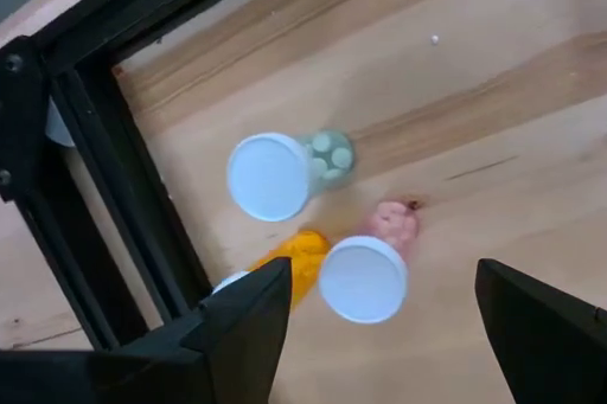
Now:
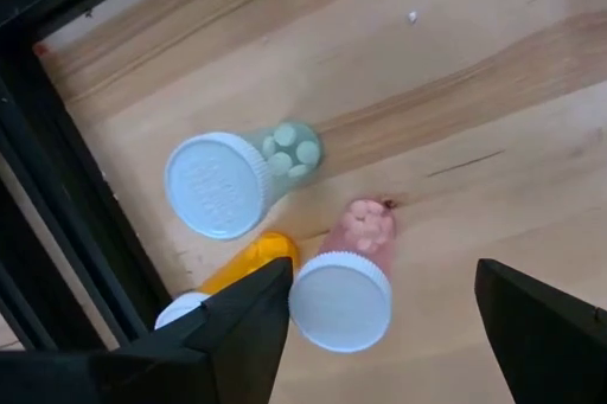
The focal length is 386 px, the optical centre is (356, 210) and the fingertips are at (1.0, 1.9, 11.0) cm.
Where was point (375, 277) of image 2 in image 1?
[394, 259]
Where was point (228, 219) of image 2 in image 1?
[278, 205]
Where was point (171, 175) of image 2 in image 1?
[232, 167]
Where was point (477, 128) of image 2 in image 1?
[493, 136]
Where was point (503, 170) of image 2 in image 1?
[517, 173]
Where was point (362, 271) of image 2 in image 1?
[382, 253]
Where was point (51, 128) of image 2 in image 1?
[122, 136]
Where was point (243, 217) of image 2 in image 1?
[291, 203]
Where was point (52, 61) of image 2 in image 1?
[127, 79]
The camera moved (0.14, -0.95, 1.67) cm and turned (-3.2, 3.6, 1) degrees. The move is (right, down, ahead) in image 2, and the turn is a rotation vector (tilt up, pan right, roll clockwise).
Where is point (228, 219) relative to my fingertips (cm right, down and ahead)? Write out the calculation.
In image 1: (278, 205)
Lens distortion: small
With the camera's turn undone = (278, 205) rotated by (3.2, -3.6, -1) degrees = (252, 185)
Shift in y = 185 - 219 = -34 px
Pixels from centre = 185 - 210 = -25 px
Depth = (focal length × move down - pixels from centre × move ahead) / shift = (386 × (-0.95) - (-25) × 1.67) / (-34) = (-366.7 - (-41.75)) / (-34) = -324.95 / (-34) = 9.6 cm
Right of the camera = (x - centre x) × depth / focal length = (228 - 356) × 9.6 / 386 = -3.2 cm
Down from the camera = (y - centre y) × depth / focal length = (219 - 210) × 9.6 / 386 = 0.2 cm
From the fingertips = (right, down, depth) - fingertips = (-3.2, 0.2, 9.6) - (1.0, 1.9, 11.0) = (-4.2, -1.7, -1.4) cm
Would the fingertips close on that exact spot? no
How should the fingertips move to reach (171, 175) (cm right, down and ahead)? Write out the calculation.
In image 1: (232, 167)
Lens distortion: small
With the camera's turn undone = (232, 167) rotated by (3.2, -3.6, -1) degrees = (203, 146)
Shift in x = 203 - 171 = 32 px
Pixels from centre = 203 - 356 = -153 px
Depth = (focal length × move right - pixels from centre × move ahead) / shift = (386 × 0.14 - (-153) × 1.67) / 32 = (54.04 - (-255.51)) / 32 = 309.55 / 32 = 9.7 cm
Right of the camera = (x - centre x) × depth / focal length = (171 - 356) × 9.7 / 386 = -4.6 cm
Down from the camera = (y - centre y) × depth / focal length = (175 - 210) × 9.7 / 386 = -0.9 cm
From the fingertips = (right, down, depth) - fingertips = (-4.6, -0.9, 9.7) - (1.0, 1.9, 11.0) = (-5.6, -2.8, -1.3) cm
Would the fingertips close on that exact spot? no
